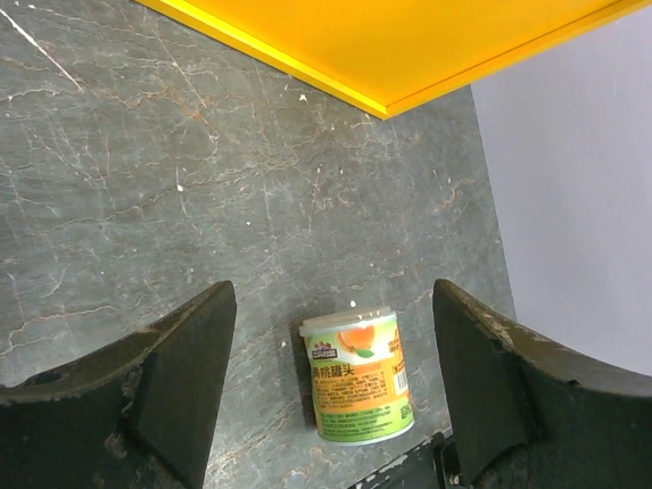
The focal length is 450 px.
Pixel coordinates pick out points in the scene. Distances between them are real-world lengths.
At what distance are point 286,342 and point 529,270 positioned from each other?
0.603 meters

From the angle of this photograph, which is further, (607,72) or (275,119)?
(607,72)

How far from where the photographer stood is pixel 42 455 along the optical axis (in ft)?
0.186

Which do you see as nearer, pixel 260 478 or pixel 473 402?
pixel 473 402

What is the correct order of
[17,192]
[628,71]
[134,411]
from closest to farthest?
[134,411] < [17,192] < [628,71]

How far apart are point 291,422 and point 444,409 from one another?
24.5 centimetres

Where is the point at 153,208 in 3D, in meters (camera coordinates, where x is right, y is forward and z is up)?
(-0.110, 0.284, 0.023)

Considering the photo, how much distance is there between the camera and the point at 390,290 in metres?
0.476

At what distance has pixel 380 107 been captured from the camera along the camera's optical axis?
514mm

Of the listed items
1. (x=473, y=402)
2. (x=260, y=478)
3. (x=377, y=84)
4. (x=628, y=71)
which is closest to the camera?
(x=473, y=402)

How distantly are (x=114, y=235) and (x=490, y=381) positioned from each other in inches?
9.26

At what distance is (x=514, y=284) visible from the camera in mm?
812

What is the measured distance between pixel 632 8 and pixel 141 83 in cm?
40.8

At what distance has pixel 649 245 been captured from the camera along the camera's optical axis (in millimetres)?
682

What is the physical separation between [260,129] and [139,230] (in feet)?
0.474

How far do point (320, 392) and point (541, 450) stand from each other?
26.8 cm

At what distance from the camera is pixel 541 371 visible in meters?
0.075

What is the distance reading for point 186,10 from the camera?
320 mm

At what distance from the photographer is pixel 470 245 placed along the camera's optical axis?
67.3 cm

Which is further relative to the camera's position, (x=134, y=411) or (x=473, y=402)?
(x=473, y=402)

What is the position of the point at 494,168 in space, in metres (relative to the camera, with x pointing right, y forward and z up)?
(0.322, 0.835, 0.145)

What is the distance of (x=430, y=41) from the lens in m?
0.402

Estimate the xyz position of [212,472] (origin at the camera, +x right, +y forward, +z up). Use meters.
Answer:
(-0.071, 0.279, -0.142)
